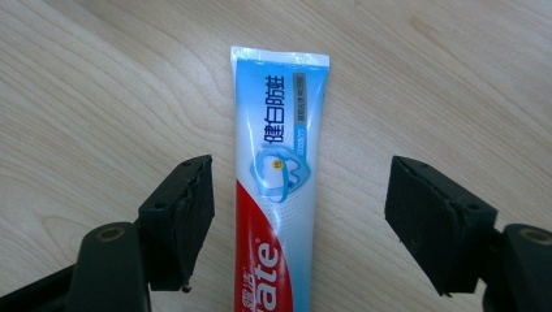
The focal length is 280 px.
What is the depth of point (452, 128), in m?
0.176
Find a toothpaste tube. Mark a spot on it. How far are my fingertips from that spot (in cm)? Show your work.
Where the fingertips would meet: at (297, 172), depth ≈ 11.2 cm
Toothpaste tube: at (279, 78), depth ≈ 16.3 cm
Forward = object depth - fingertip depth = 16.3 - 11.2 = 5.1 cm
Right of the fingertips ≈ -0.7 cm
Down from the fingertips ≈ -5.1 cm
Total distance = √(forward² + right² + down²) = √(5.1² + (-0.7)² + (-5.1)²) = 7.2 cm
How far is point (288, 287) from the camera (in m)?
0.137
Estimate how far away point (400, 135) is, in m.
0.175
